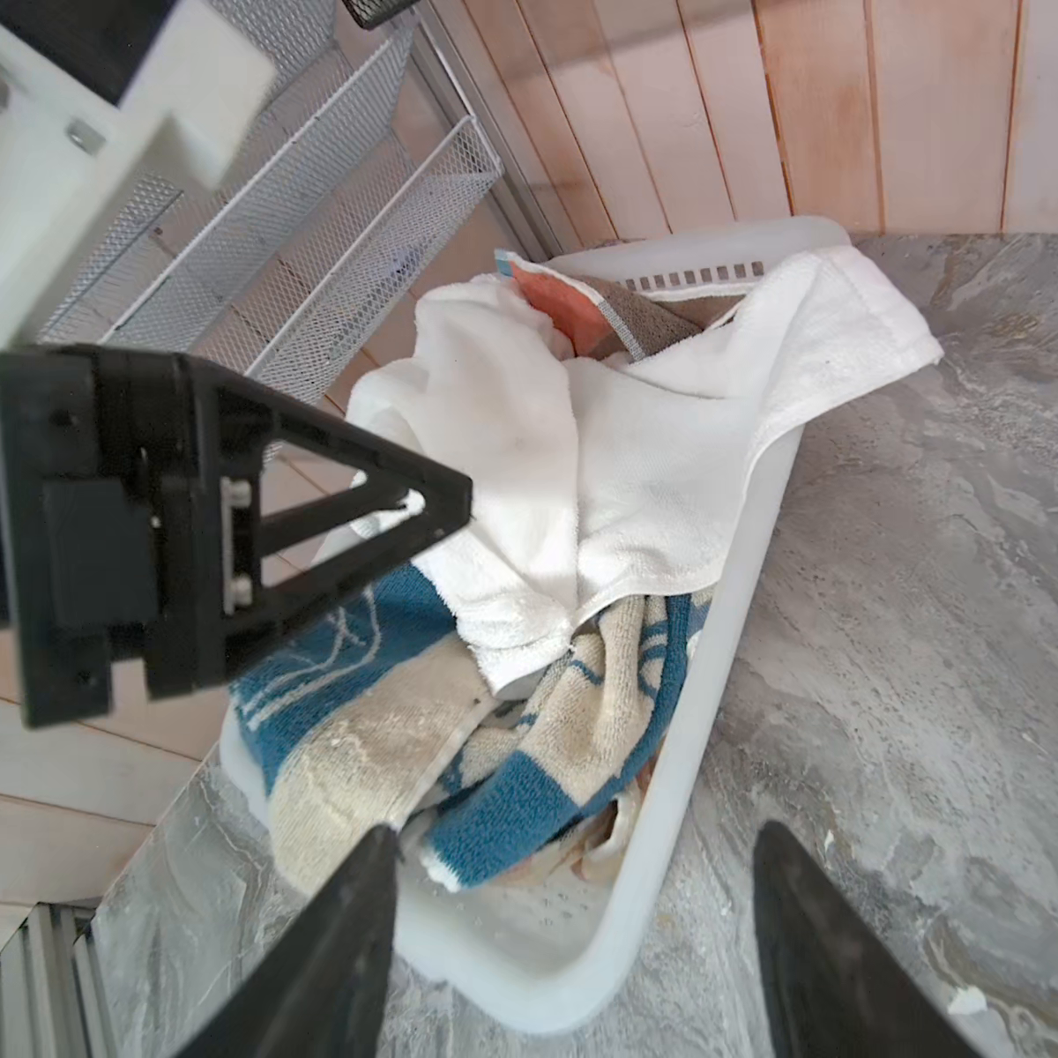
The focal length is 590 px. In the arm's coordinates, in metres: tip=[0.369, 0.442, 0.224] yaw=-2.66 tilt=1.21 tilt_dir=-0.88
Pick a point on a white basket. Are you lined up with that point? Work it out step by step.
White basket: at (721, 659)
Spot straight below the gripper: (817, 958)
Gap right in the image ≈ 0.006 m, ignoring height (the point only appears left of the landing spot because of the viewpoint)
Gap up in the image ≈ 0.075 m
Image right, in the arm's axes = (cos(yaw), sin(yaw)) = (cos(-2.66), sin(-2.66)) = (-0.886, -0.463)
Image up, in the arm's axes = (-sin(yaw), cos(yaw)) = (0.463, -0.886)
Move = gap right × image right + gap up × image up = 0.006 × (-0.886, -0.463) + 0.075 × (0.463, -0.886) = (0.029, -0.069) m
Target = tip + move = (0.369, 0.442) + (0.029, -0.069) = (0.398, 0.373) m
Distance to move = √(0.029² + (-0.069)²) = 0.075 m
Lined up (within 0.02 m)? 0.075 ≥ 0.02, so no
